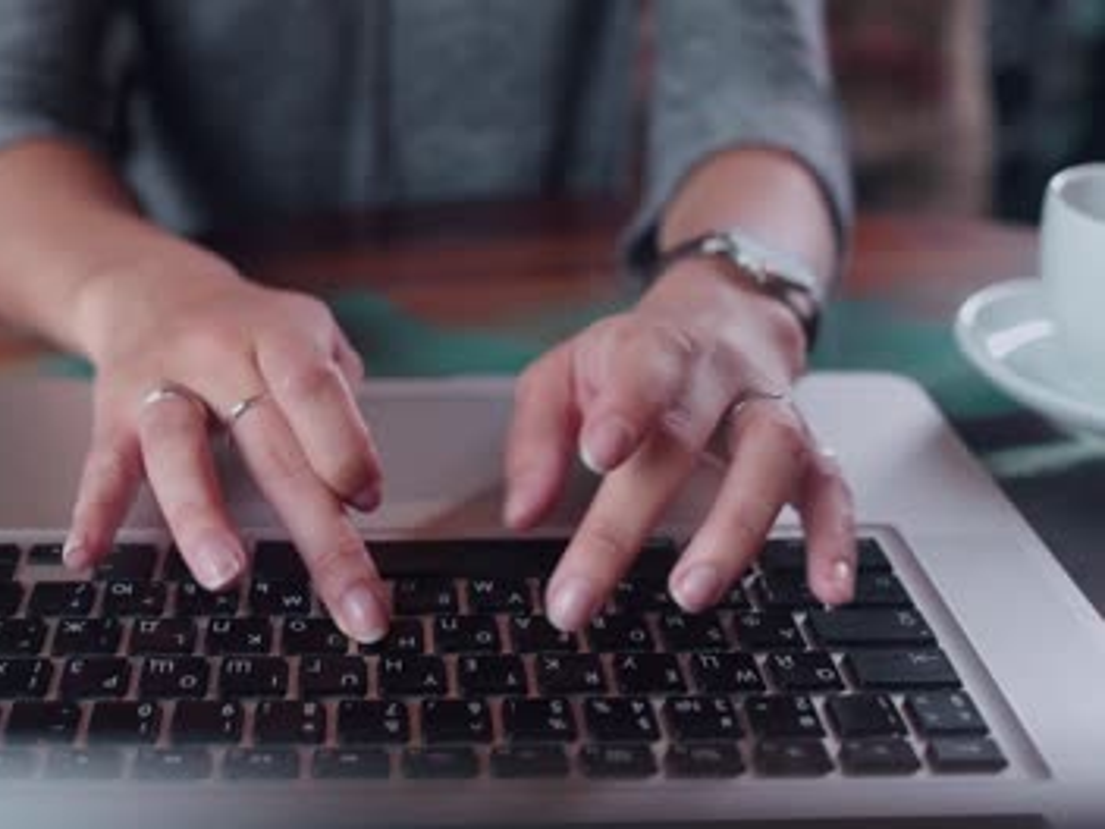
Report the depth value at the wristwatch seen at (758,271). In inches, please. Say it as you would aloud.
Thirty-three inches.
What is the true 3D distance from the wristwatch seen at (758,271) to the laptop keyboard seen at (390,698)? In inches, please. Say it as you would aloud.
Ten inches.
